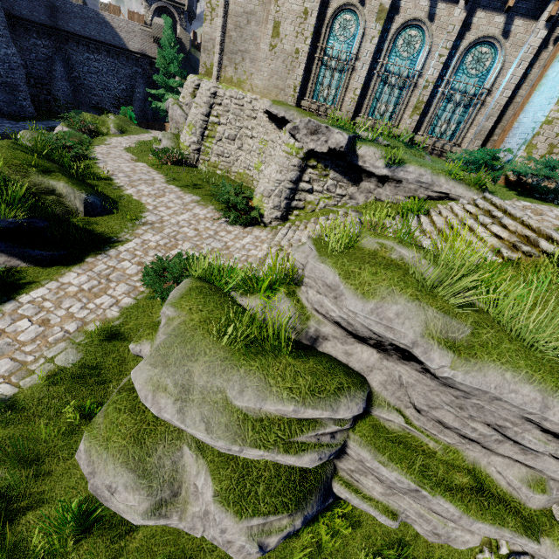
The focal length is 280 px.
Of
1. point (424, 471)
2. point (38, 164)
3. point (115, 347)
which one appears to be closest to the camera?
point (424, 471)

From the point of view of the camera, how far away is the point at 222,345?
12.6ft

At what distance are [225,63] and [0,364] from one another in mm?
16850

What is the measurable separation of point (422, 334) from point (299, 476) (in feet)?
8.17

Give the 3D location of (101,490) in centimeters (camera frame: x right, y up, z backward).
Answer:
(-221, -263, -348)

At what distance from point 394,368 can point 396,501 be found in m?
1.89

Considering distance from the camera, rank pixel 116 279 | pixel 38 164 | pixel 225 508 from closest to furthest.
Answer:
pixel 225 508 → pixel 116 279 → pixel 38 164

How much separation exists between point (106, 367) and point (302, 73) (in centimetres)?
1522

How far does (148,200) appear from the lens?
37.4 feet

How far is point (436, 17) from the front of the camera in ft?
38.4

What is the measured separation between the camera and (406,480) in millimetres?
3713

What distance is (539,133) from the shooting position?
10000 millimetres

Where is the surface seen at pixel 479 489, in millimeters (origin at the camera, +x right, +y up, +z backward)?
(2707, -2849, -3791)

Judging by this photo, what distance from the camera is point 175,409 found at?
340 cm

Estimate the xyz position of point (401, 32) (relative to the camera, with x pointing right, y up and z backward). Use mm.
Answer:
(5374, 10883, -12328)

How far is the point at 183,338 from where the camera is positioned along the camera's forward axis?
157 inches

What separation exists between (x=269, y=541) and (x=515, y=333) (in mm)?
4110

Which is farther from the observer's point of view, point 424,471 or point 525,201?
point 525,201

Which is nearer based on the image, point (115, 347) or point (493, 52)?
point (115, 347)

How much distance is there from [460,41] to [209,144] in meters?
12.9

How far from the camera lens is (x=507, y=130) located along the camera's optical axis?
12.3m

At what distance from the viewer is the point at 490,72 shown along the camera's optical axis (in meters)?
11.9

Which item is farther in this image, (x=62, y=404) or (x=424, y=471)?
(x=62, y=404)
